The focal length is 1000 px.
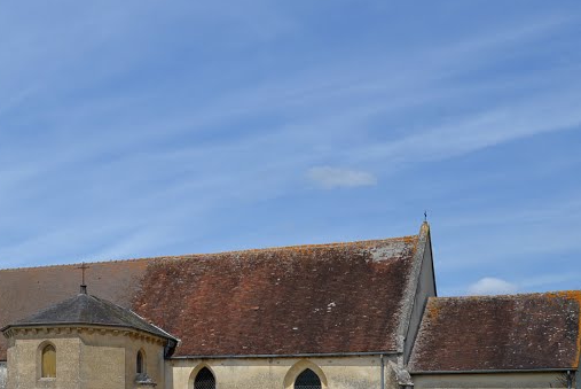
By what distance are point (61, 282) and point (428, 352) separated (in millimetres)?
13799

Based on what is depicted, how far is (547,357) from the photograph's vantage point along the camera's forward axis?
29783 mm

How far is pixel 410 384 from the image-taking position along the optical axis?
98.1 feet

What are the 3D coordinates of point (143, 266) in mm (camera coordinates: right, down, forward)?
(-5514, 2724, 37123)

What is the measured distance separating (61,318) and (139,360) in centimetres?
299

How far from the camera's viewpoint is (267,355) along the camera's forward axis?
104 ft

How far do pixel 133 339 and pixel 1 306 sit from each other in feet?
24.0

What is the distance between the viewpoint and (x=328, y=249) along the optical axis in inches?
1391

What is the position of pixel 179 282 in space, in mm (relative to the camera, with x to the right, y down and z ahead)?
(-4024, 3207, 35853)

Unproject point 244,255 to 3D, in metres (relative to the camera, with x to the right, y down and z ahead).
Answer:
(-1.67, 2.22, 36.29)

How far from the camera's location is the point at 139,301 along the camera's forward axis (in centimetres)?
3546

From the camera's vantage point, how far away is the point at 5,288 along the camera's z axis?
3694 cm

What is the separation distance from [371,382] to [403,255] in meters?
4.92

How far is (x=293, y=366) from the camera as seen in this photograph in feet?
104

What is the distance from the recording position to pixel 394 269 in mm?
33178

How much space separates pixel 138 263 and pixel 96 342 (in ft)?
22.9

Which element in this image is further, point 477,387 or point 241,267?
point 241,267

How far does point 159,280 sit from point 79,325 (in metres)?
6.15

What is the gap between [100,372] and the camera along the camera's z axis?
3060cm
